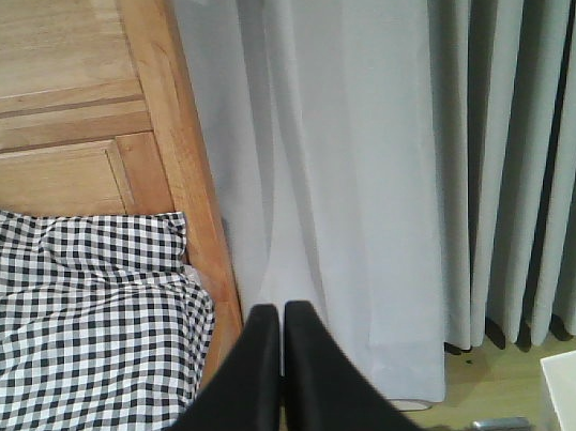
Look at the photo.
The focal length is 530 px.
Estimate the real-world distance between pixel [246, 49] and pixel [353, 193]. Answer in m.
0.322 m
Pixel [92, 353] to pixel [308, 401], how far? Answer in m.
0.713 m
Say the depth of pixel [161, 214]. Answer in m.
0.912 m
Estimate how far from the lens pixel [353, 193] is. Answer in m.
0.988 m
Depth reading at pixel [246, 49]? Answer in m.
0.924 m
